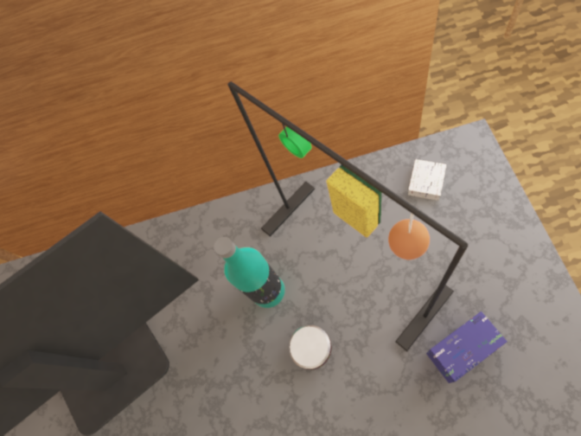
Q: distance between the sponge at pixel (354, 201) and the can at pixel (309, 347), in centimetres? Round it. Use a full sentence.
The straight-line distance between the sponge at pixel (354, 201) and the can at pixel (309, 347) is 43 centimetres.
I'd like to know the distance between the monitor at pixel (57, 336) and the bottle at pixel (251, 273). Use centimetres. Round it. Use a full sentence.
The 3D distance between the monitor at pixel (57, 336) and the bottle at pixel (251, 273) comes to 33 centimetres.
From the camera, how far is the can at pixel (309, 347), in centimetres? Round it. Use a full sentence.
The depth at the can at pixel (309, 347) is 84 centimetres.
